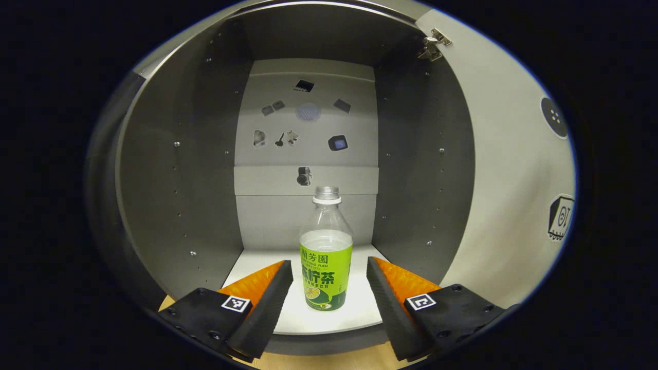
1. Give the depth of the surface at column 344, row 166 relative to the camera. (in centimetres) Roughly is fine.
37
2. Give the depth of the surface at column 469, row 181 relative to the camera. (in centimetres) Roughly is fine.
14
3. Give the depth of the surface at column 208, row 127 relative to the camera. (in centimetres) Roughly is fine.
20
4. Give the depth of the surface at column 412, row 211 relative to the camera. (in centimetres) Roughly is fine.
26
5. Give the depth of the surface at column 435, row 237 relative to the camera. (in centimetres) Roughly is fine.
20
6. Give the depth of the surface at column 365, row 221 relative to the camera. (in centimetres) Roughly is fine.
40
7. The surface at column 262, row 80 — depth? (in centimetres) Roughly is fine.
32
